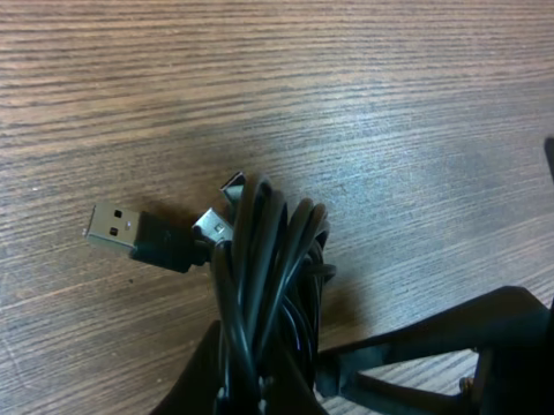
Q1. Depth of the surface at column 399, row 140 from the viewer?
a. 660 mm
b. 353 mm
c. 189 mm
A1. c

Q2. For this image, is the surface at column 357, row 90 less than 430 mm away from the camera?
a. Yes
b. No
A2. a

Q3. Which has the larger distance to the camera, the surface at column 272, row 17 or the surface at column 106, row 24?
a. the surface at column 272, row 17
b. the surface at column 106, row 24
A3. a

